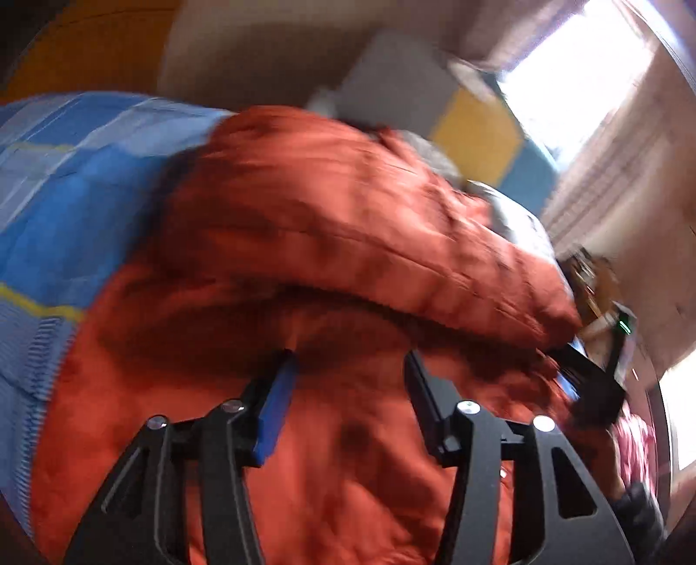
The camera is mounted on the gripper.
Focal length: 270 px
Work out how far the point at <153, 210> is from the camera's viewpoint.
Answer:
5.6 in, roughly.
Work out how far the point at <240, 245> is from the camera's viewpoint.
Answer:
4.3 in, roughly.
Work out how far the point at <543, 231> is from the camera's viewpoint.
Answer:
34.1 in, roughly.
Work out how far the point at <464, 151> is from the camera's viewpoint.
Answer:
33.4 in, roughly.
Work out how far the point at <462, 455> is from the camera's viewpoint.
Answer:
2.4 in, roughly.
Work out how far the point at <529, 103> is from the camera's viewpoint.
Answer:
34.9 in, roughly.
